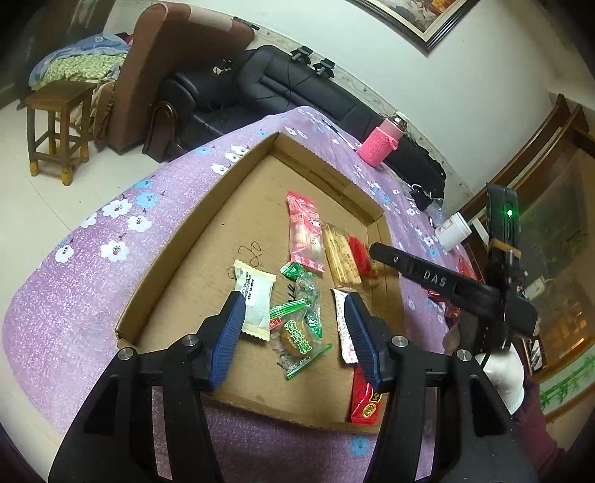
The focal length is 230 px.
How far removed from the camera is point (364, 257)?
26.0cm

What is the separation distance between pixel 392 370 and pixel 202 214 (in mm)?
148

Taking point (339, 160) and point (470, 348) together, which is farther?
point (339, 160)

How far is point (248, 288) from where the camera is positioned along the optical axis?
143mm

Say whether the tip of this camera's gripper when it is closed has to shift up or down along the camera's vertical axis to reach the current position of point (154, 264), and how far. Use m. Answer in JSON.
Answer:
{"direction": "up", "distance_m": 0.024}

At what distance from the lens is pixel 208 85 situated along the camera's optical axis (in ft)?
3.21

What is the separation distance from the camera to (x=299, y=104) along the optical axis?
1322 millimetres

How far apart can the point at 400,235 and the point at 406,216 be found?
0.14m

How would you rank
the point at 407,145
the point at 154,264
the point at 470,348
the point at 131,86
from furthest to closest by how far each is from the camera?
1. the point at 407,145
2. the point at 131,86
3. the point at 470,348
4. the point at 154,264

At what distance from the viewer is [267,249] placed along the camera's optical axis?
7.80 inches

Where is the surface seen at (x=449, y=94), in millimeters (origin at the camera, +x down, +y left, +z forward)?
(-1159, -1211, 1203)

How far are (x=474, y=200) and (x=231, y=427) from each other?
2089 mm

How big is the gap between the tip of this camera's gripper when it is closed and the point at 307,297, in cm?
4.4

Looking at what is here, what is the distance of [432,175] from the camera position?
59.02 inches

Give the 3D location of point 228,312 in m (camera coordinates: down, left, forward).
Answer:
(0.033, 0.031, 0.101)

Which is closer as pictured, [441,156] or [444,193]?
[441,156]

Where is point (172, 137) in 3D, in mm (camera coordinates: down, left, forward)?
(-586, 680, 1044)

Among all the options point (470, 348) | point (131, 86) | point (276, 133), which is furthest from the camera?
point (131, 86)

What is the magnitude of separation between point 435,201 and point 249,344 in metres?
0.78

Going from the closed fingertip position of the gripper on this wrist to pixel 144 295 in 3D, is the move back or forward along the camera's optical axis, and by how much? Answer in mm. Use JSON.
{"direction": "back", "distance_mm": 35}

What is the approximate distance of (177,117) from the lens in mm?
974

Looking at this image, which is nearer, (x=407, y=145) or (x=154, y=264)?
(x=154, y=264)

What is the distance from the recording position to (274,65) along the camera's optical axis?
3.942ft

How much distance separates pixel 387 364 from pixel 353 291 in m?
0.17

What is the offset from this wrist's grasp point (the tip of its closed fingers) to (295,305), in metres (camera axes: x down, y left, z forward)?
(0.011, 0.000, 0.031)

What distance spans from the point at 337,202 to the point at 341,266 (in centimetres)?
13.7

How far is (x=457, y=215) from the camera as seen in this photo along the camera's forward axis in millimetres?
571
